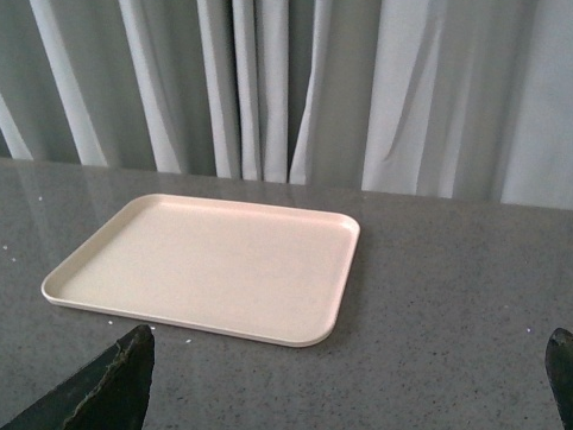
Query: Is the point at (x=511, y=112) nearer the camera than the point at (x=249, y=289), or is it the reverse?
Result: the point at (x=249, y=289)
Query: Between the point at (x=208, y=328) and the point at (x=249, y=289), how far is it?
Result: 71 mm
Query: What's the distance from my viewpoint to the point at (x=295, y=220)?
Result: 611 mm
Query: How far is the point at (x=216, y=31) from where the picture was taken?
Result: 607 mm
